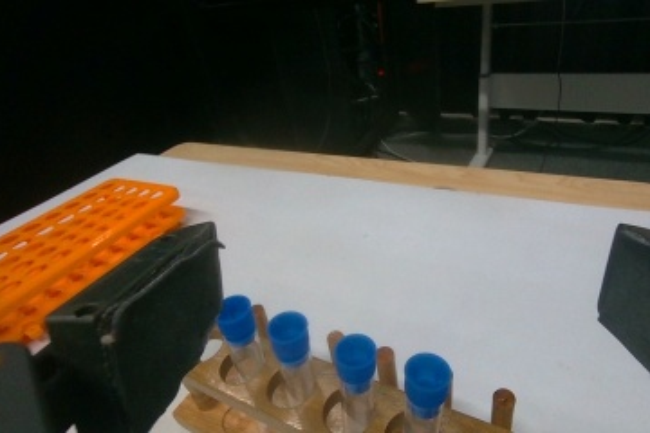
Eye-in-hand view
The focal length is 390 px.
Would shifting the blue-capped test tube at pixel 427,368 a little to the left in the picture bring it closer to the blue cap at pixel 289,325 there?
yes
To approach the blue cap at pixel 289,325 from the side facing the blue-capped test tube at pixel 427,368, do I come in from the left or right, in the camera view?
right
